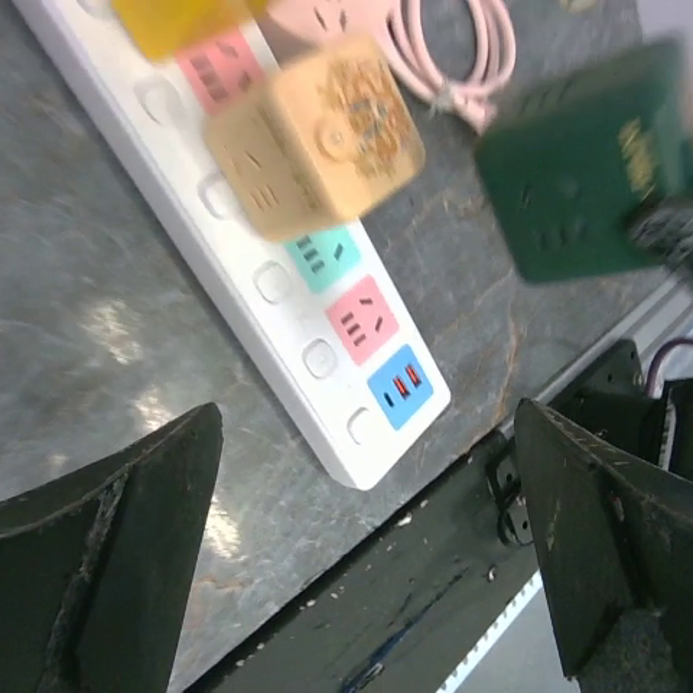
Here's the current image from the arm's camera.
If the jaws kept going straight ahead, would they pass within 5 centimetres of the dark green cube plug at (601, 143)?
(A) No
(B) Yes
A
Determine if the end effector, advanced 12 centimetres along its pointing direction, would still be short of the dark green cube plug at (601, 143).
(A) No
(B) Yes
A
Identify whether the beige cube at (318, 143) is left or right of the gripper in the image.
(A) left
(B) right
A
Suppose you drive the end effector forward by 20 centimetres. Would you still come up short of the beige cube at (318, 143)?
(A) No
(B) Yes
A
